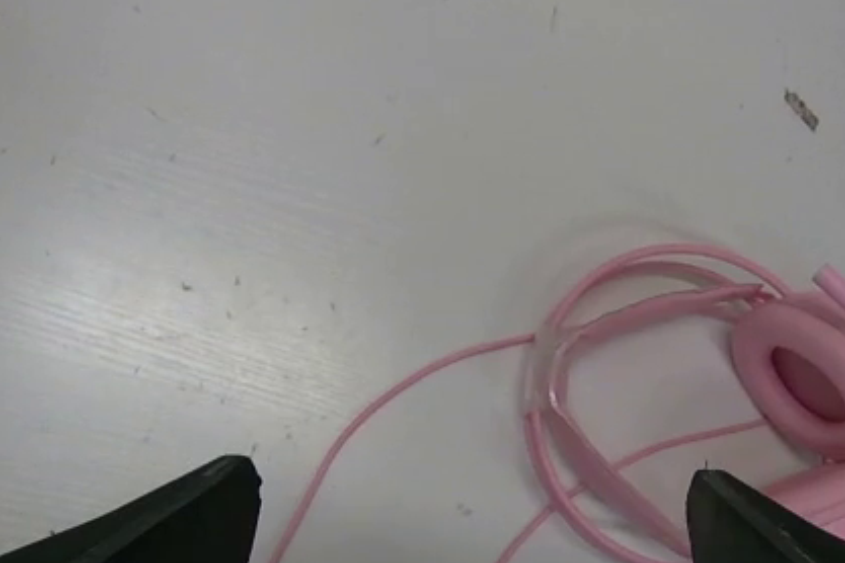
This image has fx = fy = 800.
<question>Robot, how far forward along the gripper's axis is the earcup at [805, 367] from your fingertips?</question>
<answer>Around 21.4 centimeters forward.</answer>
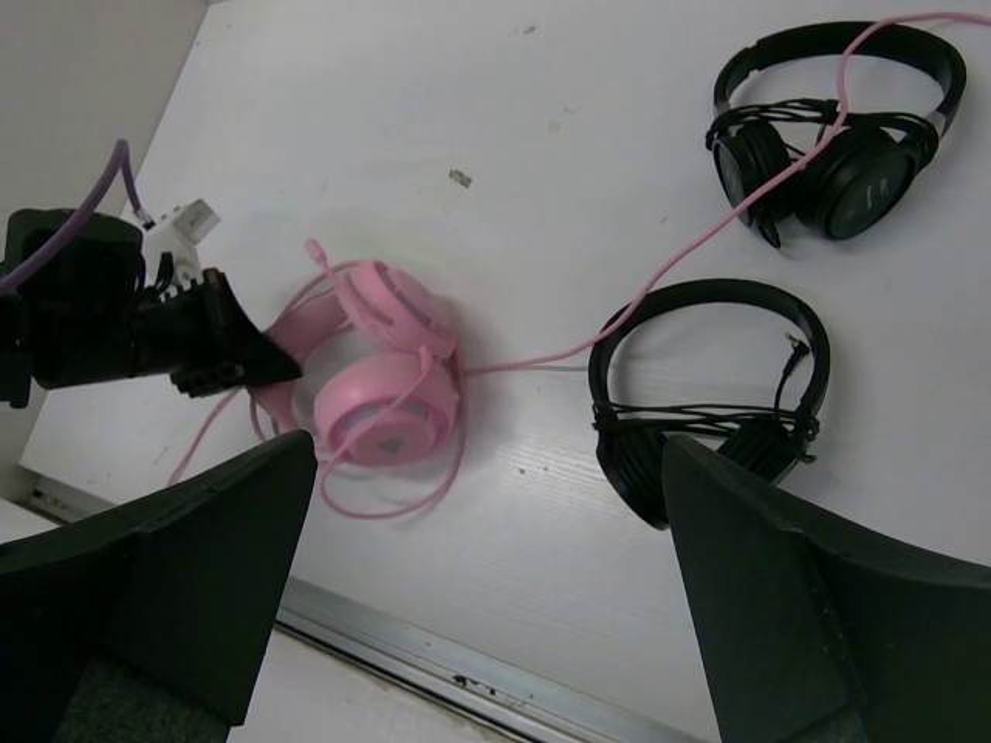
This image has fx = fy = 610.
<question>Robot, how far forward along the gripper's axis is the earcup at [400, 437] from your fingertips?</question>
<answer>Around 16.3 centimeters forward.</answer>
